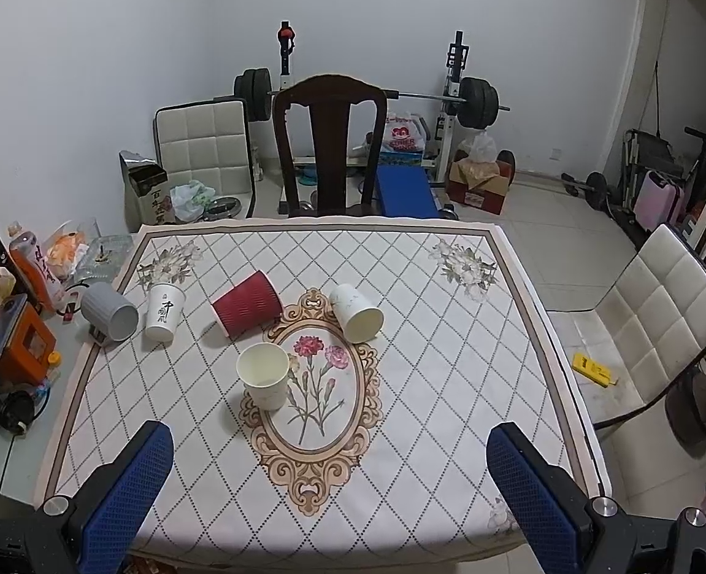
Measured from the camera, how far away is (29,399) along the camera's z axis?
478 mm

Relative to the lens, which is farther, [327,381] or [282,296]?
[282,296]

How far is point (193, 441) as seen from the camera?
483mm

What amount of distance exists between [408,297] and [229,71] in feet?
6.947

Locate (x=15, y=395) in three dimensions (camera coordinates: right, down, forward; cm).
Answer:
(-63.3, 19.0, 47.4)

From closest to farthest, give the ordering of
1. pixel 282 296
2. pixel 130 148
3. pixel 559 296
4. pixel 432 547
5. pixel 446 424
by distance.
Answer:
1. pixel 432 547
2. pixel 446 424
3. pixel 282 296
4. pixel 130 148
5. pixel 559 296

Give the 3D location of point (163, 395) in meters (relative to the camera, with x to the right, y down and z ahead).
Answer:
(-0.303, 0.170, 0.533)

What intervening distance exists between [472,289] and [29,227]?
1.044m

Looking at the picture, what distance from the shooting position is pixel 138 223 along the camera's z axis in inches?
49.86

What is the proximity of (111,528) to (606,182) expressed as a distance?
329.9 centimetres

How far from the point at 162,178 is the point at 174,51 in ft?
2.710

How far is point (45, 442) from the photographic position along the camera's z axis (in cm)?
44.0

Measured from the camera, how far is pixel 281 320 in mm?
659

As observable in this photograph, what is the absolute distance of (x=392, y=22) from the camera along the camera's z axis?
6.290 ft

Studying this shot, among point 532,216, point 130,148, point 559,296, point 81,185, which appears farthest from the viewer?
point 532,216

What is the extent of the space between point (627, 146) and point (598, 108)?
37.7cm

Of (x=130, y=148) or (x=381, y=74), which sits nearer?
(x=130, y=148)

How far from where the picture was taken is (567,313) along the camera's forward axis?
1121 mm

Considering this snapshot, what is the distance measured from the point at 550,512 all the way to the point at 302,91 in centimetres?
139.7

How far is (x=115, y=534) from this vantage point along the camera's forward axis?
0.218 feet

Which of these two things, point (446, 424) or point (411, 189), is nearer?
point (446, 424)

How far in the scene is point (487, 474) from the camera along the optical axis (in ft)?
1.541

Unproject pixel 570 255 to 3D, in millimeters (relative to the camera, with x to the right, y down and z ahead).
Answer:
(1360, -217, 2079)
